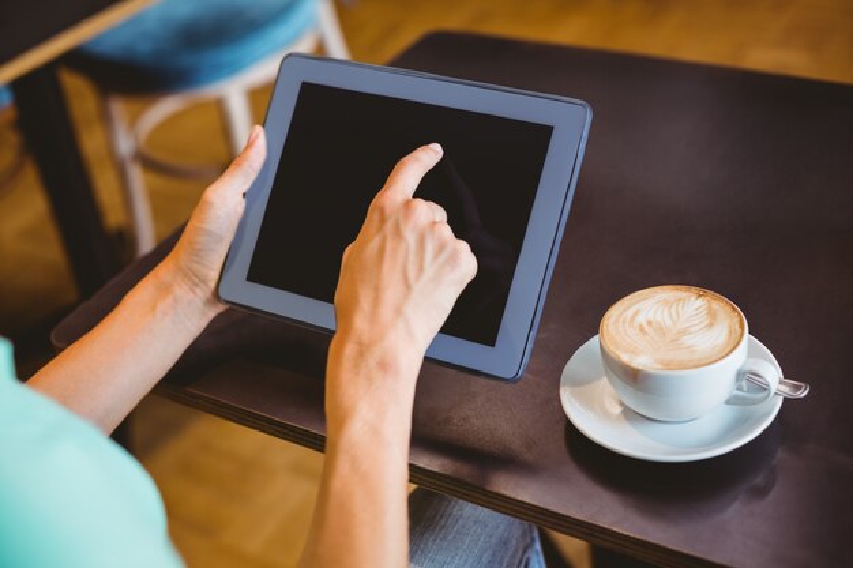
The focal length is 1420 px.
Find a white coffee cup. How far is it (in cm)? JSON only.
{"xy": [680, 353], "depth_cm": 94.0}
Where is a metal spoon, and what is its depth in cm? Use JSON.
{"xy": [782, 387], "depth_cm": 95.3}
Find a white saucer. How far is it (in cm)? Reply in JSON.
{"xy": [653, 433], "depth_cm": 96.2}
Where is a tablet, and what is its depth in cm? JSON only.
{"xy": [469, 183], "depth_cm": 102.9}
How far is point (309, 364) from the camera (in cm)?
108.4
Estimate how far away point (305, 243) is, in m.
1.081
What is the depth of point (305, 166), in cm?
109.6
